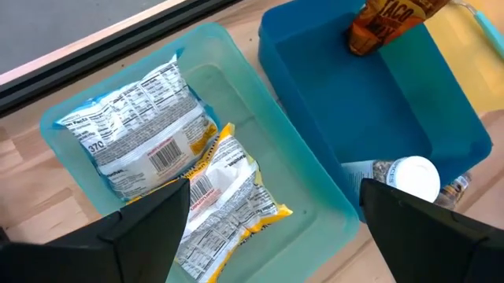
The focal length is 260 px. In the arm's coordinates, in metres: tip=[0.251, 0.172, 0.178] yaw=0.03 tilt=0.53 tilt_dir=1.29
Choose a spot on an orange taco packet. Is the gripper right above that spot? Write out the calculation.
Orange taco packet: at (387, 16)
Where the gripper would land: (240, 185)
Error right in the picture ≈ 0.168 m
Error up in the picture ≈ 0.188 m
Picture right, in the arm's axes = (cos(yaw), sin(yaw)) = (cos(0.03), sin(0.03)) = (1.000, 0.030)
Picture up, in the arm's axes = (-sin(yaw), cos(yaw)) = (-0.030, 1.000)
Move = error right · picture right + error up · picture up = 0.168 · (1.000, 0.030) + 0.188 · (-0.030, 1.000) = (0.162, 0.193) m
New position = tip + move = (0.251, 0.172) + (0.162, 0.193) = (0.413, 0.365) m
Length of the move = √(0.162² + 0.193²) = 0.252 m
Lined up (within 0.02 m)? 0.252 ≥ 0.02, so no
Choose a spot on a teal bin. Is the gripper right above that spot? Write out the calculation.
Teal bin: at (286, 251)
Where the gripper would land: (240, 185)
Error right in the picture ≈ 0.061 m
Error up in the picture ≈ -0.078 m
Picture right, in the arm's axes = (cos(yaw), sin(yaw)) = (cos(0.03), sin(0.03)) = (1.000, 0.030)
Picture up, in the arm's axes = (-sin(yaw), cos(yaw)) = (-0.030, 1.000)
Move = error right · picture right + error up · picture up = 0.061 · (1.000, 0.030) + (-0.078) · (-0.030, 1.000) = (0.063, -0.076) m
New position = tip + move = (0.251, 0.172) + (0.063, -0.076) = (0.314, 0.096) m
Length of the move = √(0.063² + (-0.076)²) = 0.099 m
Lined up (within 0.02 m)? 0.099 ≥ 0.02, so no
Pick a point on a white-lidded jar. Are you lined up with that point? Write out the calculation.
White-lidded jar: at (410, 174)
Where the gripper would land: (240, 185)
Error right in the picture ≈ 0.140 m
Error up in the picture ≈ 0.009 m
Picture right, in the arm's axes = (cos(yaw), sin(yaw)) = (cos(0.03), sin(0.03)) = (1.000, 0.030)
Picture up, in the arm's axes = (-sin(yaw), cos(yaw)) = (-0.030, 1.000)
Move = error right · picture right + error up · picture up = 0.140 · (1.000, 0.030) + 0.009 · (-0.030, 1.000) = (0.140, 0.013) m
New position = tip + move = (0.251, 0.172) + (0.140, 0.013) = (0.391, 0.185) m
Length of the move = √(0.140² + 0.013²) = 0.141 m
Lined up (within 0.02 m)? 0.141 ≥ 0.02, so no
